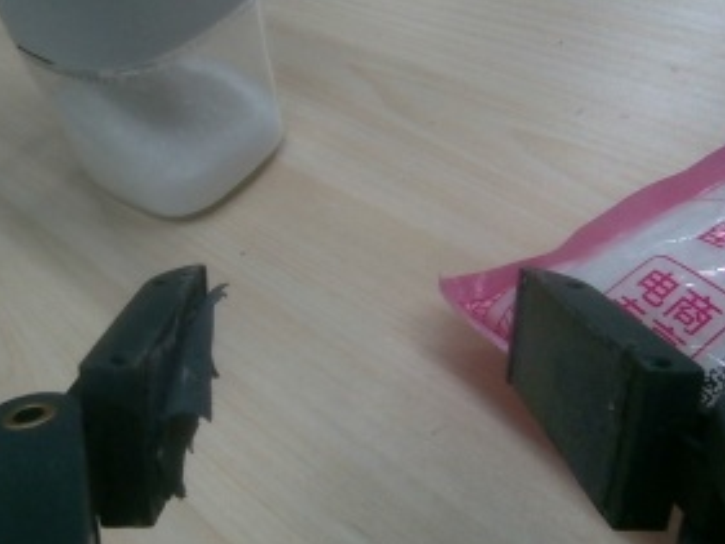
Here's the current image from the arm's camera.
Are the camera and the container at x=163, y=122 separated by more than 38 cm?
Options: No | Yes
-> No
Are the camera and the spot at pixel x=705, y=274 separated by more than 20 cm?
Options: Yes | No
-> No
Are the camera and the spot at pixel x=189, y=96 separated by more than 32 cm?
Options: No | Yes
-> No
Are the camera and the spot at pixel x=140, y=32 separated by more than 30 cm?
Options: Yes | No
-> No
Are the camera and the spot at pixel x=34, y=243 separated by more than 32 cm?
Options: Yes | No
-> No
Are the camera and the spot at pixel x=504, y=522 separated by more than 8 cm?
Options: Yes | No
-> Yes
